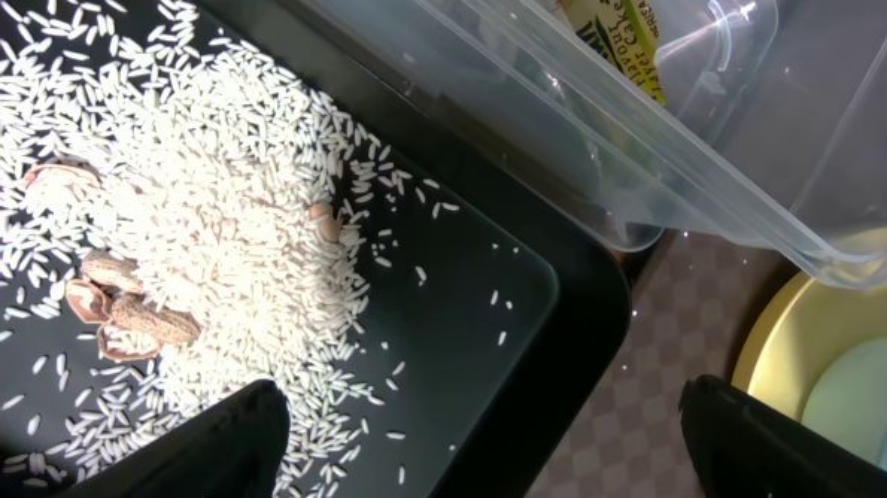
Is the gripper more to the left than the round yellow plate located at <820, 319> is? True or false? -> true
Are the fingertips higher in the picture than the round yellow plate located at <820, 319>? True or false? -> false
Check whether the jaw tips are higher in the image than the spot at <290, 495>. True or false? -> true
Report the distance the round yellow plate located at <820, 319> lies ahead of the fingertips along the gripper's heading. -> about 0.12 meters
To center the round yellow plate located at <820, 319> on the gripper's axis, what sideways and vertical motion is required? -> right by 0.17 meters / down by 0.07 meters
